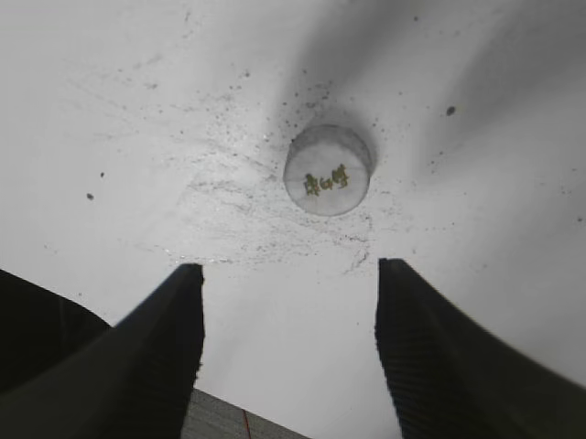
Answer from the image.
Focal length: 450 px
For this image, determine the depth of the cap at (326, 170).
About 14.5 cm.

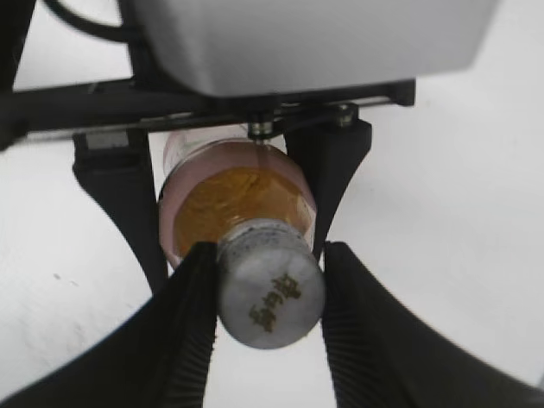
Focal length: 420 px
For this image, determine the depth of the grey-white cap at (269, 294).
About 10.2 cm.

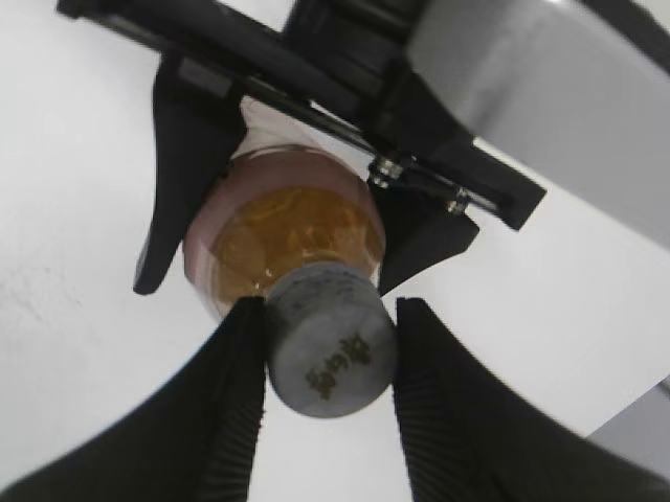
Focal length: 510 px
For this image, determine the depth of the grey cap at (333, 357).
About 10.3 cm.

